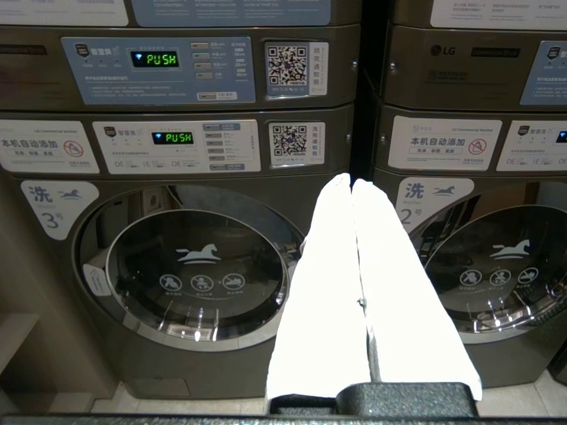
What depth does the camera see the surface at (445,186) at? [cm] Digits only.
75.3
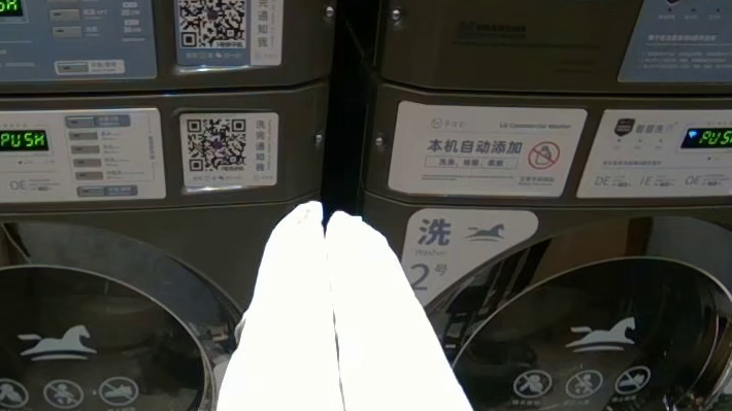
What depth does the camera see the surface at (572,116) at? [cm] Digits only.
74.5
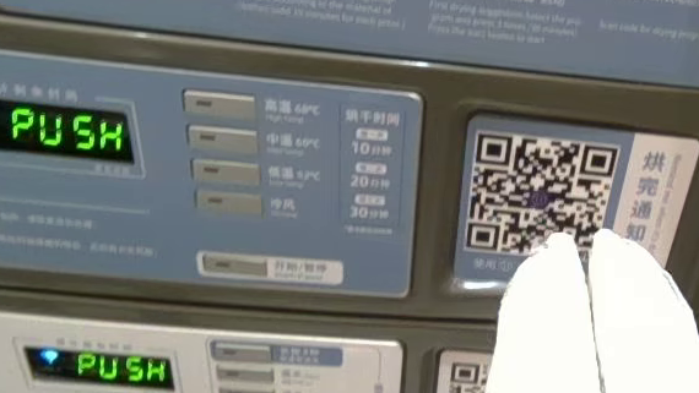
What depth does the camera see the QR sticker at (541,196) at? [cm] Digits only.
34.4
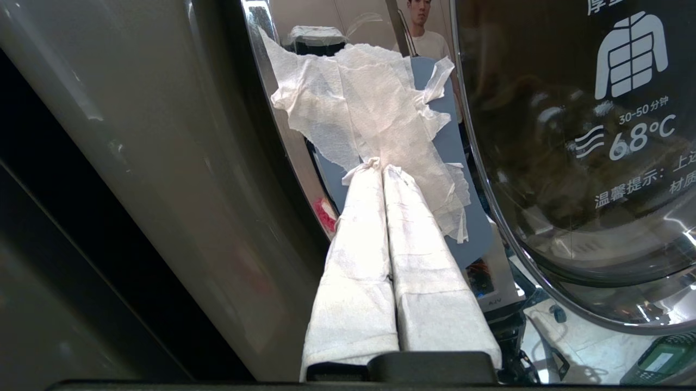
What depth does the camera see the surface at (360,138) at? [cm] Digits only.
14.2
